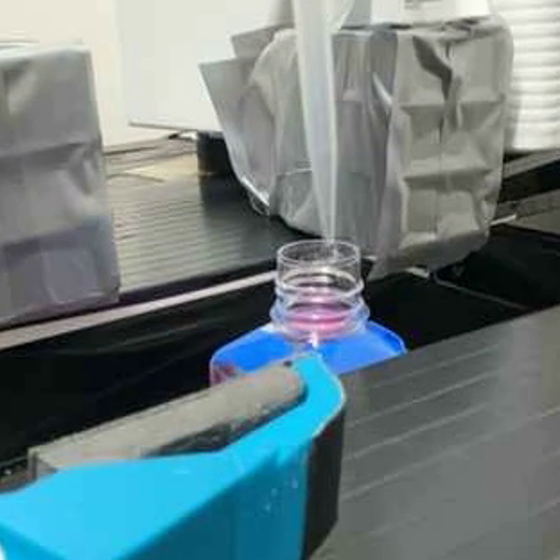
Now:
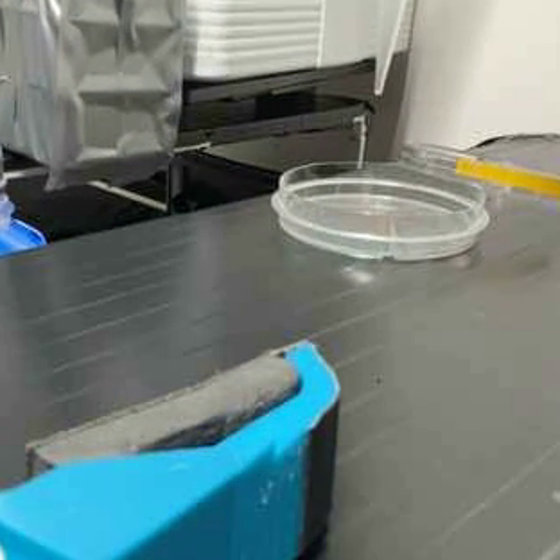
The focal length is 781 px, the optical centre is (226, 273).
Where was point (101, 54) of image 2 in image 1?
[426, 137]
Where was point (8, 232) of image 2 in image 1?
[364, 336]
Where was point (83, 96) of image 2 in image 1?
[408, 181]
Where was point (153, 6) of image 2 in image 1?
[479, 82]
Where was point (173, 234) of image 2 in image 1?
[548, 336]
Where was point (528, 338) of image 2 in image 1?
out of view
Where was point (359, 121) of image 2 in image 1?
out of view
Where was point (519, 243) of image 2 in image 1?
out of view
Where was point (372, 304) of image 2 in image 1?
out of view
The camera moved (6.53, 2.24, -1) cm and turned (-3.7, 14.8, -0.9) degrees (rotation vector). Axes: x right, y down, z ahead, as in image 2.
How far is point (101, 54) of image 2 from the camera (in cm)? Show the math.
In image 1: (426, 137)
Lens distortion: small
With the camera's turn undone = (426, 137) rotated by (3.7, -14.8, 0.9) degrees = (224, 91)
Shift in x = 224 − 101 = 123 px
Pixels from centre = 224 − 226 = -2 px
Depth = (focal length × move right − pixels from centre × move ahead) ÷ shift = (781 × 6.53 − (-2) × (-1)) ÷ 123 = (5099.93 − 2) ÷ 123 = 5097.93 ÷ 123 = 41.4 cm
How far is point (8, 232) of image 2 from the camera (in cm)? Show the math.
In image 1: (364, 336)
Lens distortion: small
With the camera's turn undone = (364, 336) rotated by (3.7, -14.8, 0.9) degrees = (160, 285)
Shift in x = 160 − 8 = 152 px
Pixels from centre = 160 − 226 = -66 px
Depth = (focal length × move right − pixels from centre × move ahead) ÷ shift = (781 × 6.53 − (-66) × (-1)) ÷ 152 = (5099.93 − 66) ÷ 152 = 5033.93 ÷ 152 = 33.1 cm
